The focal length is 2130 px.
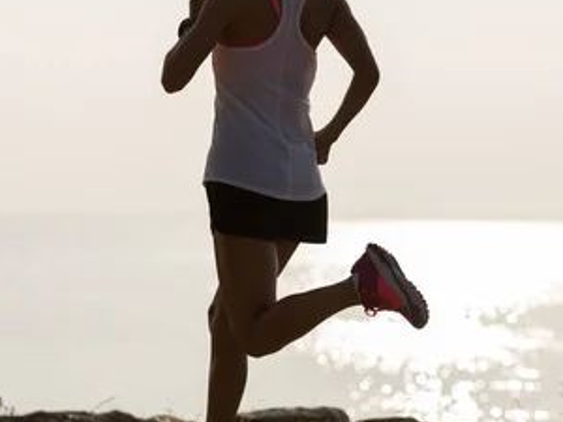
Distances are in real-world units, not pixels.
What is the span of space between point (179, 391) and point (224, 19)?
47666 mm

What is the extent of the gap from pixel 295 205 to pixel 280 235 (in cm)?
12

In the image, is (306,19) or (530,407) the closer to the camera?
(306,19)

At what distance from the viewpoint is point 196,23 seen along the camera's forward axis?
6.59 m

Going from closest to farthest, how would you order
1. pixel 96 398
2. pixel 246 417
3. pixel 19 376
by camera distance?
pixel 246 417 → pixel 96 398 → pixel 19 376

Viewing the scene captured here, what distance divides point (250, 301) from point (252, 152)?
0.46m

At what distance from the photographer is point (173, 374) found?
61485mm

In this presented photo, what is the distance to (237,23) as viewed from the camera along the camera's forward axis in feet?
21.9

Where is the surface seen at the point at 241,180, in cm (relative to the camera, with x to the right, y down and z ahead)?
(-13, -9, 662)

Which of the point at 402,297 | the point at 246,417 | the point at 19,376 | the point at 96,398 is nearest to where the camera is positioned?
the point at 402,297

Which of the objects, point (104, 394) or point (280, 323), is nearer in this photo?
point (280, 323)

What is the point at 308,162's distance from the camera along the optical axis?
6759mm

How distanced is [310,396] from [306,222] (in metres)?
57.6

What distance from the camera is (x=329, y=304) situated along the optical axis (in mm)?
6453

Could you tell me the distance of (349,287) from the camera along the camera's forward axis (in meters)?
6.50

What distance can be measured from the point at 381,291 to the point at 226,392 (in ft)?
2.72

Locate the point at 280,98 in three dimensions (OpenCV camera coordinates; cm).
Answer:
(0, -35, 670)

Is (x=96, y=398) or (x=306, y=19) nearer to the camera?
(x=306, y=19)

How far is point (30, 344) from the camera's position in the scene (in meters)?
76.9

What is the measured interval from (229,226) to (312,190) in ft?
1.01

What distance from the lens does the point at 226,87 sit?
673 centimetres

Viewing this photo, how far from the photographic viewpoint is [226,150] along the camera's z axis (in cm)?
667

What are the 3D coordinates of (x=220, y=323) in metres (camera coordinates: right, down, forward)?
(-0.20, 0.37, 6.93)
